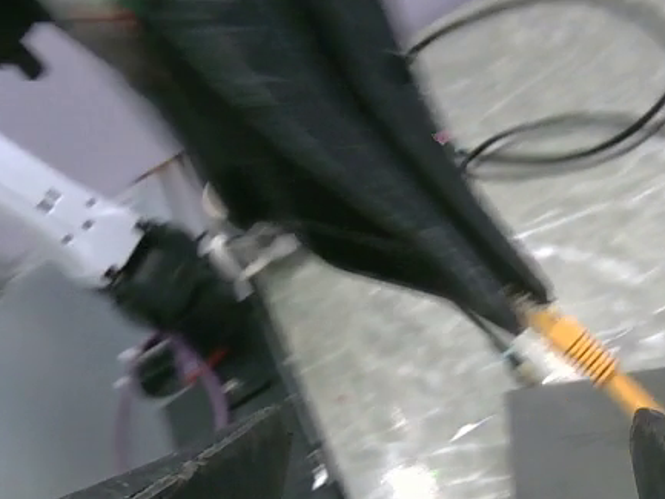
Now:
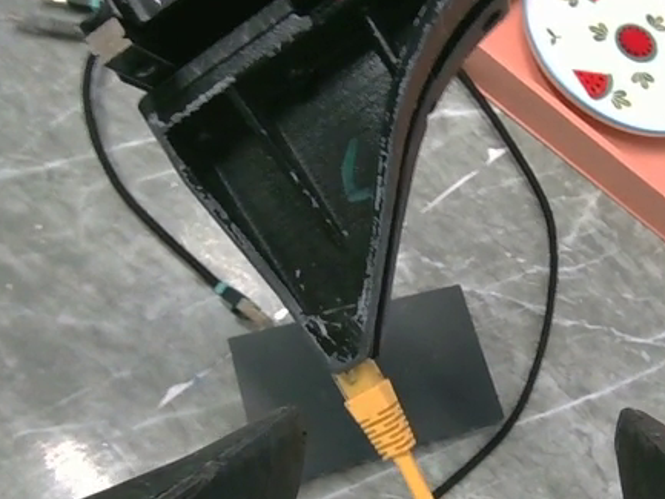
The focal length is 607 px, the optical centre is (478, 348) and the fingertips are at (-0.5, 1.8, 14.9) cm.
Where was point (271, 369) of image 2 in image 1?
[536, 420]
